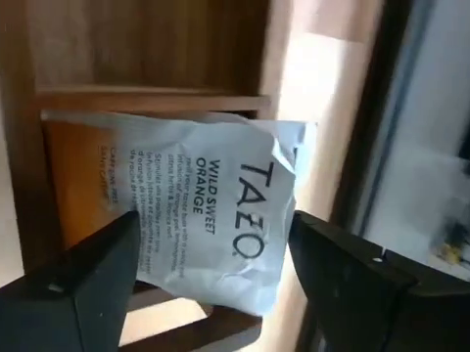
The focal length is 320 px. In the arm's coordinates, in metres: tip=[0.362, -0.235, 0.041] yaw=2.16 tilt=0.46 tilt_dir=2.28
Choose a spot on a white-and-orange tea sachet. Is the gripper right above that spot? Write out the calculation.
White-and-orange tea sachet: pixel (208, 230)
Going straight down, the gripper lands at: (221, 229)
Offset right in the picture ≈ -0.009 m
Offset up in the picture ≈ 0.005 m
Picture right, in the arm's axes = (cos(yaw), sin(yaw)) = (cos(2.16), sin(2.16)) = (-0.556, 0.831)
Picture up, in the arm's axes = (-sin(yaw), cos(yaw)) = (-0.831, -0.556)
Move = offset right · picture right + offset up · picture up = -0.009 · (-0.556, 0.831) + 0.005 · (-0.831, -0.556) = (0.001, -0.010) m
New position = tip + move = (0.362, -0.235) + (0.001, -0.010) = (0.363, -0.245) m
Distance to move = √(0.001² + (-0.010)²) = 0.010 m
Lined up (within 0.02 m)? 0.010 < 0.02, so yes
